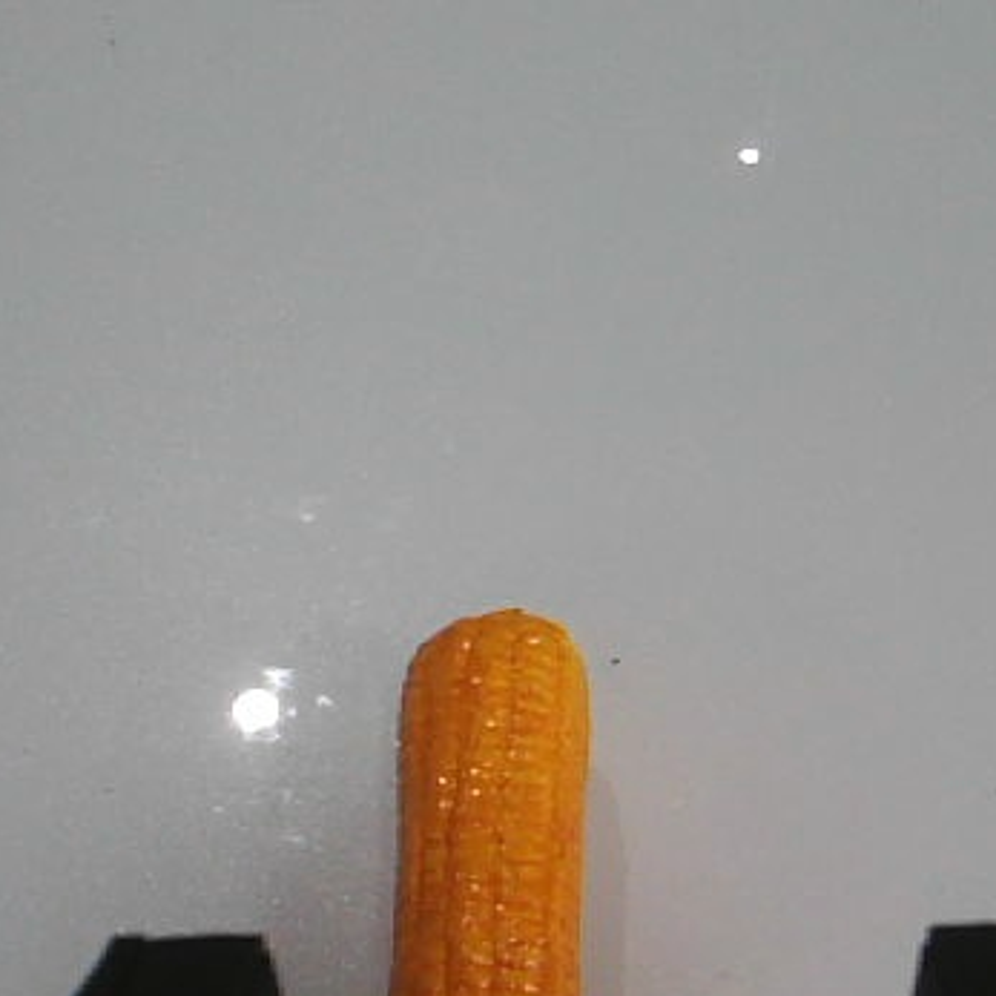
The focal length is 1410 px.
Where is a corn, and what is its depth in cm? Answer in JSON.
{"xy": [495, 696], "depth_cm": 30.8}
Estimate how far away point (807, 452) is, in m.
0.408
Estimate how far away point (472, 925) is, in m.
0.283
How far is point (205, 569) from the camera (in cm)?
38.0
